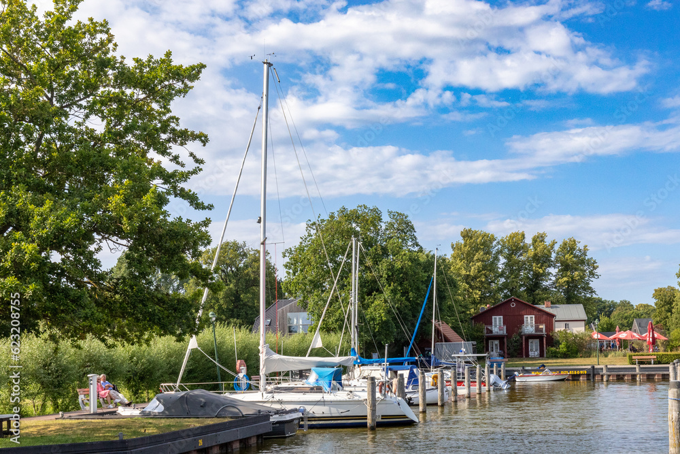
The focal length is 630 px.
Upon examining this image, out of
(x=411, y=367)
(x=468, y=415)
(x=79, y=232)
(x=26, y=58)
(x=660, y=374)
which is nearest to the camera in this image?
(x=79, y=232)

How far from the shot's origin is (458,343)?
55.5 meters

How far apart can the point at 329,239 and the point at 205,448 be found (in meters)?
37.8

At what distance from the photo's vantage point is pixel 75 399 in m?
26.7

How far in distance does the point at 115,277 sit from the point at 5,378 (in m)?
10.2

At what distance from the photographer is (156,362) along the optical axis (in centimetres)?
3027

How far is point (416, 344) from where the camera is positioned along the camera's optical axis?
5950 cm

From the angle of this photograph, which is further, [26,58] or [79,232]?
[26,58]

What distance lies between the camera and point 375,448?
20812 mm

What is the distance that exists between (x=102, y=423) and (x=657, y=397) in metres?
30.9

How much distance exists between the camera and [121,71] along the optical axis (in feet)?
63.7

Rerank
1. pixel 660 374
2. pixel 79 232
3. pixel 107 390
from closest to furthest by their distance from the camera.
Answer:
pixel 79 232 → pixel 107 390 → pixel 660 374

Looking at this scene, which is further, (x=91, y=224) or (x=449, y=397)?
(x=449, y=397)

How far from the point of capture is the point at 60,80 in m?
17.0

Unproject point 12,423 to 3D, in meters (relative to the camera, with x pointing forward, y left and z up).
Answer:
(15.98, 8.26, -4.94)

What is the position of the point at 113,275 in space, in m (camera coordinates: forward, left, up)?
(17.20, 6.16, -1.31)

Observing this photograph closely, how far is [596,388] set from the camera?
43531 millimetres

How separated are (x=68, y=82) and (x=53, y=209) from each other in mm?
4643

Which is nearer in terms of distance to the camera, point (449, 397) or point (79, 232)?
point (79, 232)

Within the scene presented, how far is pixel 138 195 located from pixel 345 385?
17.9 m

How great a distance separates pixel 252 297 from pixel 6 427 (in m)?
62.2

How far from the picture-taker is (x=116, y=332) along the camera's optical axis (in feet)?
58.2

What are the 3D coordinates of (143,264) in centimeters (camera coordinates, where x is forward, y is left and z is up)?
(1630, 507, -96)
